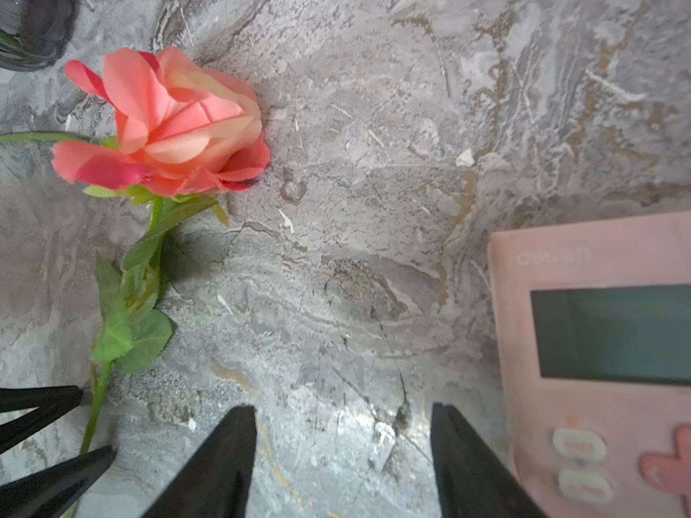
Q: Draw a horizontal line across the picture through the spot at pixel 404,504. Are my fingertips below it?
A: No.
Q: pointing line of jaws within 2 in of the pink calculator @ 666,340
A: No.
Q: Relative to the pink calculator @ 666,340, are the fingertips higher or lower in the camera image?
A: Lower.
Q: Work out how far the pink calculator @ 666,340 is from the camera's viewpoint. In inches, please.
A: 3.3
